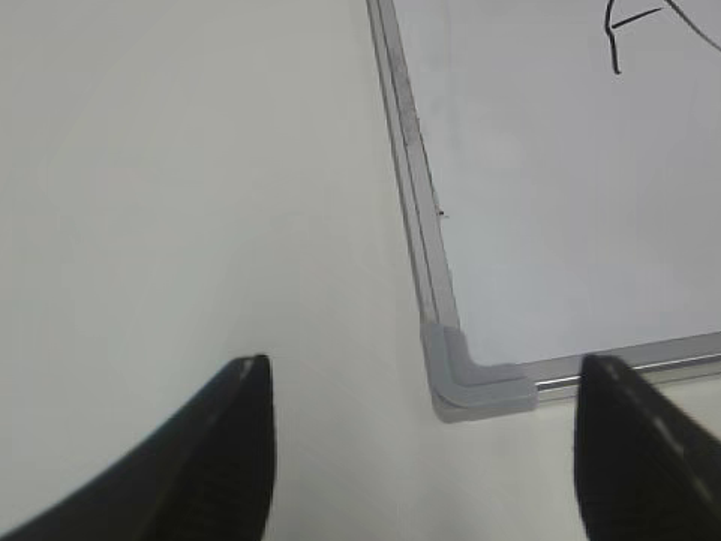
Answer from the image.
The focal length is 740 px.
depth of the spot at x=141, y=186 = 18.2 in.
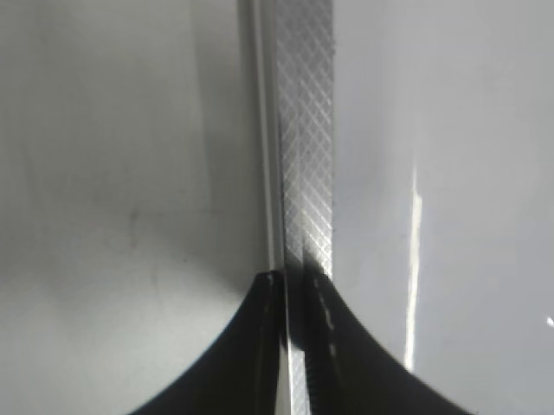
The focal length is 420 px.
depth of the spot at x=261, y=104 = 4.3 in.
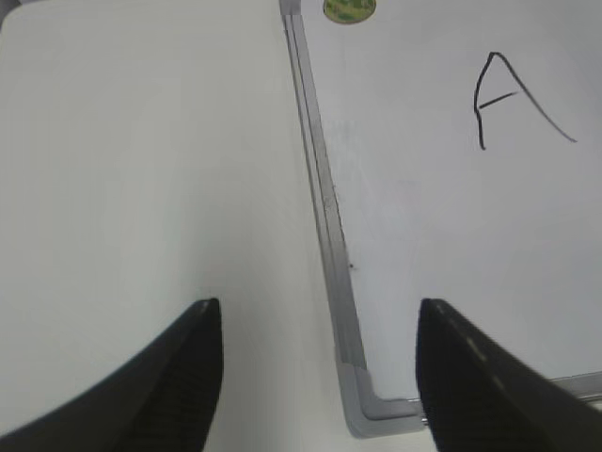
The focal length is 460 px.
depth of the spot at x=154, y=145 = 16.9 in.
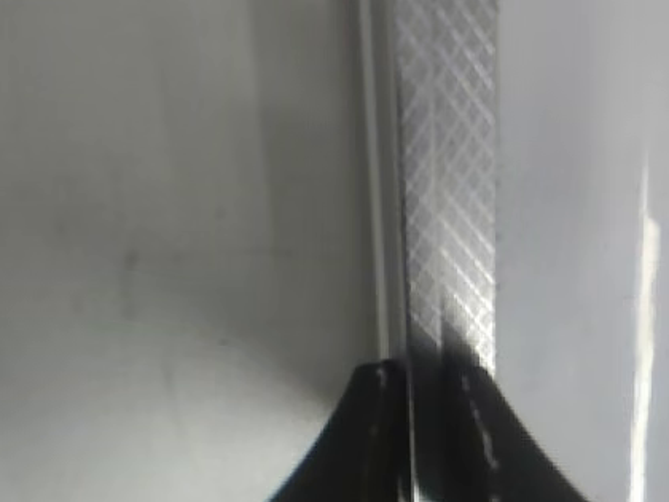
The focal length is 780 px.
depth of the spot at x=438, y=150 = 4.3 in.
